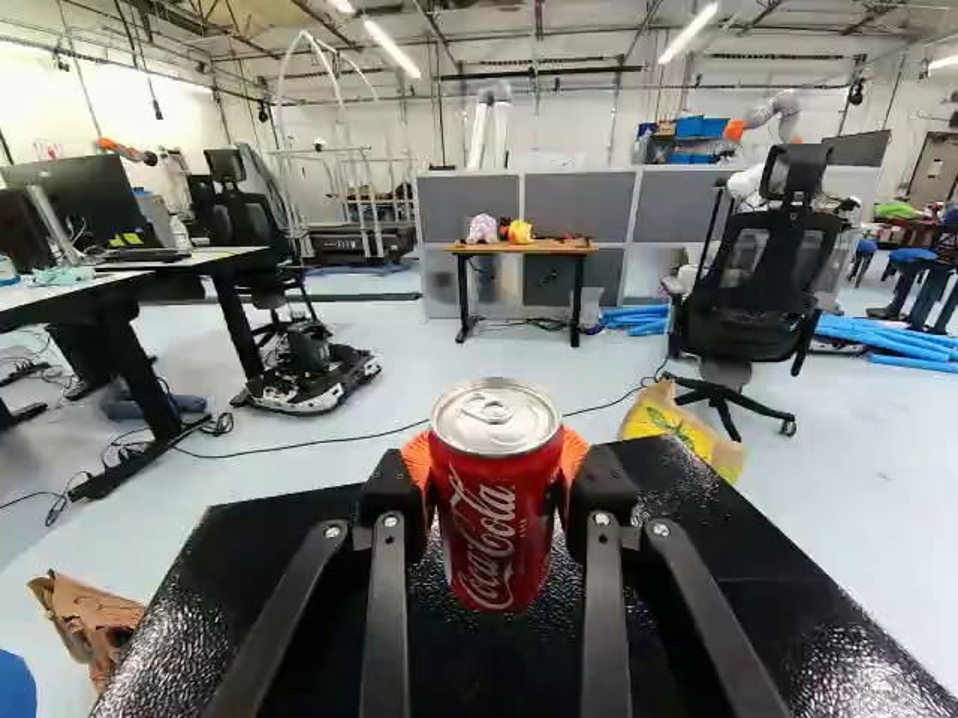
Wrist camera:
Prompt: With the gripper opened to 97 mm, will the can fit between the fingers?
Response: yep

Prompt: What's the z-distance of the can from the camera? Give it in millimetres. No need to be exact. Use a full sentence.
Response: The depth of the can is 153 mm.

Prompt: Estimate the actual length of the can. Give it in millimetres. No need to be exact. Use a full sentence.
Response: The longest side of the can is approximately 119 mm.

